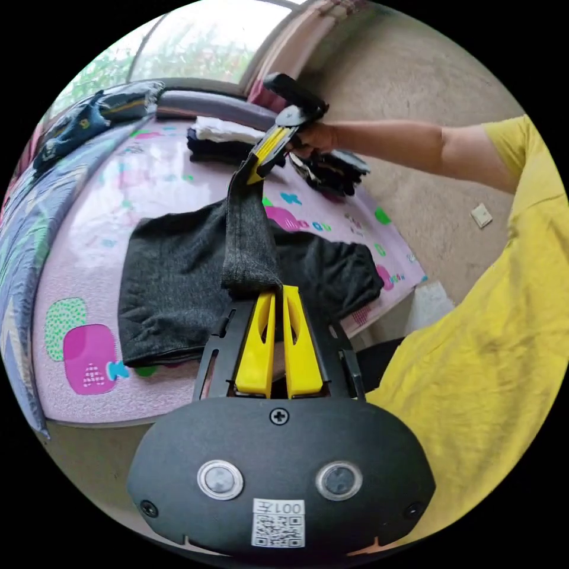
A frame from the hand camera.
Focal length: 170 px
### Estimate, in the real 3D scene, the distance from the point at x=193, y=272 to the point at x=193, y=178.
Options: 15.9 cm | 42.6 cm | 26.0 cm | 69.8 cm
42.6 cm

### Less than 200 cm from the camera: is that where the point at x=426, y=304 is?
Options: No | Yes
Yes

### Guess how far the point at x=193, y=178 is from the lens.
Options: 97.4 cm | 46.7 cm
46.7 cm

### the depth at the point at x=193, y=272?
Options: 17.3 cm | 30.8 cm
30.8 cm

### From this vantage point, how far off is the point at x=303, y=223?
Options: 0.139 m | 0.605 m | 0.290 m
0.605 m

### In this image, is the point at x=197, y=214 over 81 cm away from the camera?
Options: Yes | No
No

